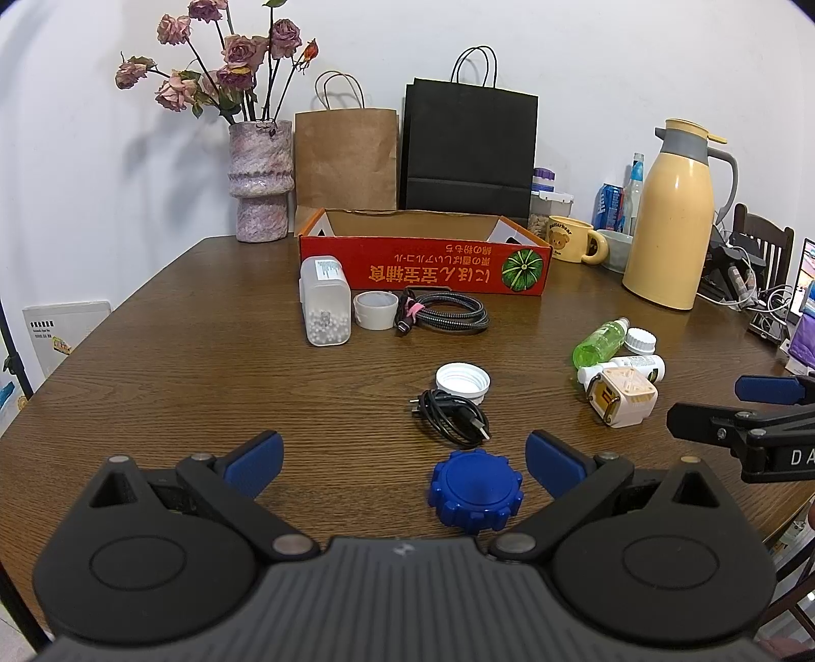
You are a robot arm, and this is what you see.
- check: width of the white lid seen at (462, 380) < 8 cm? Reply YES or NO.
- YES.
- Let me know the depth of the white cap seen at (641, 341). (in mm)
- 365 mm.
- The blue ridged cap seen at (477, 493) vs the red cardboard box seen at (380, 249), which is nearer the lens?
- The blue ridged cap.
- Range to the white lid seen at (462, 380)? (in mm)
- 284 mm.
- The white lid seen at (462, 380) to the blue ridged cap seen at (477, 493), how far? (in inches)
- 4.3 in.
